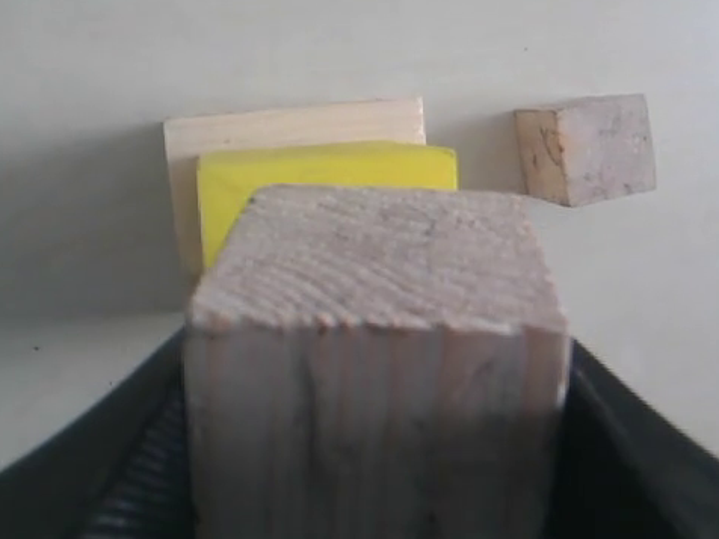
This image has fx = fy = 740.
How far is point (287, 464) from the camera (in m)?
0.077
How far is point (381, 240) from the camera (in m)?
0.102
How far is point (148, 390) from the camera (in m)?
0.088
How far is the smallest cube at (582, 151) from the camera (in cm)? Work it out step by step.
Real size ≈ 5.1 cm
Edge pixels: (523, 163), (649, 138)
Size in pixels = √((649 - 523)² + (163 - 138)²) = 128 px
Distance from the camera = focal length · real size / size in pixels = 740 · 5.1 / 128 = 29.5 cm
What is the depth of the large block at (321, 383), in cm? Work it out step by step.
Real size ≈ 4.4 cm
Edge pixels: (186, 383), (565, 383)
Size in pixels = 565 - 186 = 379 px
Distance from the camera = focal length · real size / size in pixels = 740 · 4.4 / 379 = 8.6 cm
